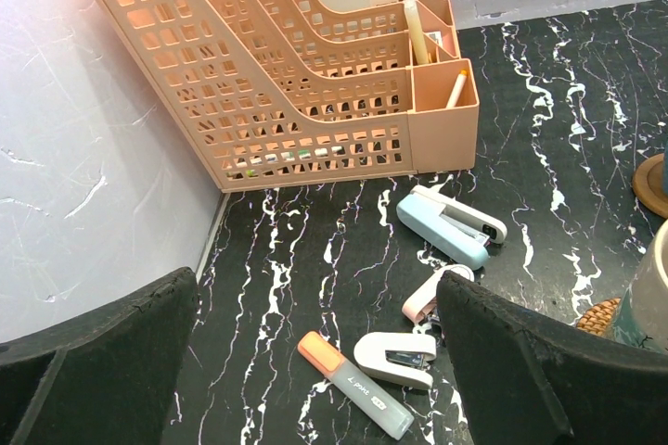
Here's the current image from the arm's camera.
The stapler located at x=393, y=354 lies ahead of the gripper tips, along the gripper axis, by 0.049 metres.
The gripper's remaining advance to be level with the orange-capped highlighter located at x=382, y=408 is 0.010 metres.
The lateral move that lines the hand up with the stapler located at x=393, y=354 is 0.062 metres to the right.
